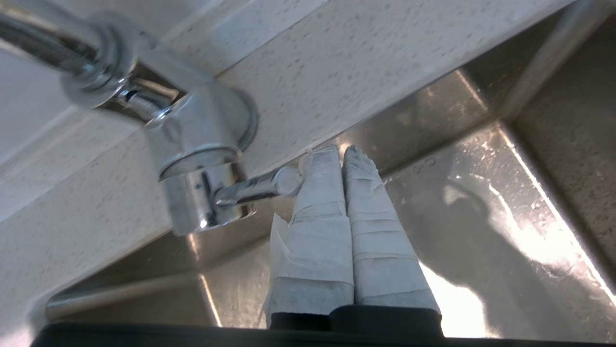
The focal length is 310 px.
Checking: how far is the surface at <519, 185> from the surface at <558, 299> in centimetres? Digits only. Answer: 13.3
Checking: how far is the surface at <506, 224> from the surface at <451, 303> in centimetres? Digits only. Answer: 11.9
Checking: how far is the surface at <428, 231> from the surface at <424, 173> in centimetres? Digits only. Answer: 7.6
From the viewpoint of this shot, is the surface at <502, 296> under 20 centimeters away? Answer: No
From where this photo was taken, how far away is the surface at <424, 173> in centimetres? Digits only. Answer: 41.9
